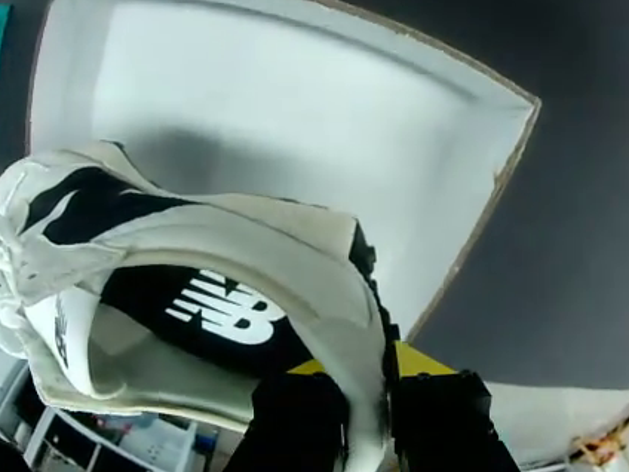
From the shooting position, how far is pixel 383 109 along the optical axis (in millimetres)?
236

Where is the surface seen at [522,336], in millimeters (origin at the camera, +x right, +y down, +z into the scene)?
(273, 140, 338)

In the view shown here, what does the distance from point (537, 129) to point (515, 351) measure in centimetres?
30.4

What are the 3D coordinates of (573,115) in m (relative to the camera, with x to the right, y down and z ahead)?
(0.242, -0.117, 0.207)

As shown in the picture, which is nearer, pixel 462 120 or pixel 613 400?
pixel 462 120

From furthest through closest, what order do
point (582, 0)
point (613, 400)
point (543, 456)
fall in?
1. point (543, 456)
2. point (613, 400)
3. point (582, 0)

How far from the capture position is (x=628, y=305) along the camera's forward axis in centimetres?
29.7

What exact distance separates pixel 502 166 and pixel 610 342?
49.4cm

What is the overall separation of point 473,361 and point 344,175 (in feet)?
1.01

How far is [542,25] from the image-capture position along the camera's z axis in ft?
0.58

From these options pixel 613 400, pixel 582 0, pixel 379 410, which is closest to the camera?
pixel 379 410

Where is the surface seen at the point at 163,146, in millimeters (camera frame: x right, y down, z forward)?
(-151, -84, 273)

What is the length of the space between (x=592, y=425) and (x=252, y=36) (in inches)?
158.42

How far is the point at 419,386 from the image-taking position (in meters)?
0.08

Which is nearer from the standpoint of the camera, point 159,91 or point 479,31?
point 479,31

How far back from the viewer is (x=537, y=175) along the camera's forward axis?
242 millimetres

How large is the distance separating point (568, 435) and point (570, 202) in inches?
139.63

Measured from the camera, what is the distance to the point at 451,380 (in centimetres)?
8.0

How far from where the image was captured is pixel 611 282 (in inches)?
11.15

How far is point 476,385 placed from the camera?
2.98 inches

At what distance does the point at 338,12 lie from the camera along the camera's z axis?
0.13 metres

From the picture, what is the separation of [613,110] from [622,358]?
20.25 inches

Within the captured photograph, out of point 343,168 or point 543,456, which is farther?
point 543,456
